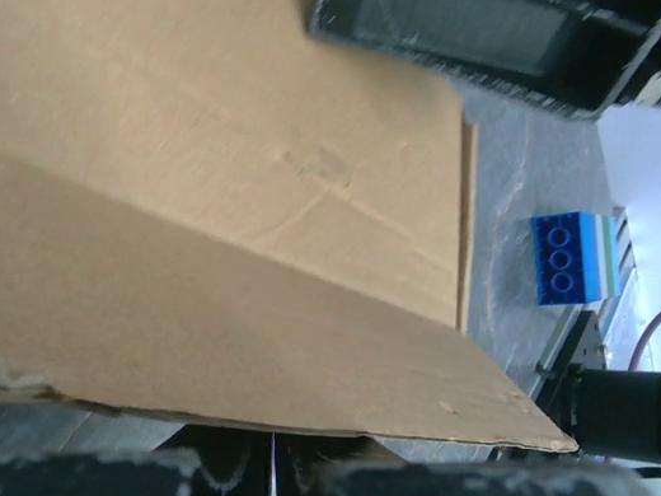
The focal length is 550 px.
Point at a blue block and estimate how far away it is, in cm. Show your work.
Location: (576, 254)
Endpoints: (573, 212), (580, 302)
Apparent size = √((580 − 573)² + (302 − 212)²) = 90 px
True size ≈ 6.3 cm
Depth = focal length × true size / apparent size = 550 × 6.3 / 90 = 38.5 cm
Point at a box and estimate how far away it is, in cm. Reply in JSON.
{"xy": [4, 115], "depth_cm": 9.7}
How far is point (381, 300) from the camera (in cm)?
16.9
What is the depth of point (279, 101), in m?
0.140
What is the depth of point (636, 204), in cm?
60.3
